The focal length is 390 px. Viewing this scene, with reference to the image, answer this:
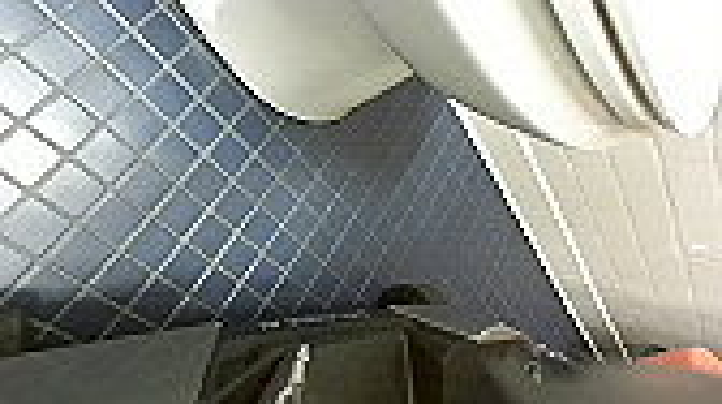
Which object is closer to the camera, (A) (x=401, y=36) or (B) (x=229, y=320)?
(A) (x=401, y=36)

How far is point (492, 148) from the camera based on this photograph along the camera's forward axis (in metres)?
0.917

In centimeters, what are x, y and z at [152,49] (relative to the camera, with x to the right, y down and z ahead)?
(-25.5, -20.5, 48.0)

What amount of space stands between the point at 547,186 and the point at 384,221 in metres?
0.455

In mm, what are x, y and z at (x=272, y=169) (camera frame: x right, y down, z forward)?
(-125, -64, 582)

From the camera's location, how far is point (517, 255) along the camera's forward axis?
3.464ft

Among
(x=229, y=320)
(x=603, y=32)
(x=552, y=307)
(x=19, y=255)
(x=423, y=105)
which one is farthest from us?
(x=552, y=307)

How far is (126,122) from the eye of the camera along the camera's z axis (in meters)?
0.464

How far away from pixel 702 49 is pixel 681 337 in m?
1.150

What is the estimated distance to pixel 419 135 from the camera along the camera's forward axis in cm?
79.4

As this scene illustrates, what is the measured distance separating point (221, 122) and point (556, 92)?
1.390 feet

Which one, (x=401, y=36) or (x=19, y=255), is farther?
(x=19, y=255)

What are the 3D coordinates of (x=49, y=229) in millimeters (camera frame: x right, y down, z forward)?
(-336, 20, 418)

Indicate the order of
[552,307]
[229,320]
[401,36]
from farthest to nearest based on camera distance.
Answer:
[552,307]
[229,320]
[401,36]

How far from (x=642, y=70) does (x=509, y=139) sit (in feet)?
2.219

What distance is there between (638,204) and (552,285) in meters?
0.453

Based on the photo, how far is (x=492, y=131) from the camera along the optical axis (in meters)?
0.877

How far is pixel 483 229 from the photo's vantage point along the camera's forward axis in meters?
0.948

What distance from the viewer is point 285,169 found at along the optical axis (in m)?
0.595

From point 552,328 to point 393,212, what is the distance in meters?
0.796

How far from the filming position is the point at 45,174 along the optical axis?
421mm

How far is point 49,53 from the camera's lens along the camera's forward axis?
16.45 inches

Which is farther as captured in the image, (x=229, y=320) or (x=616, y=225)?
(x=616, y=225)
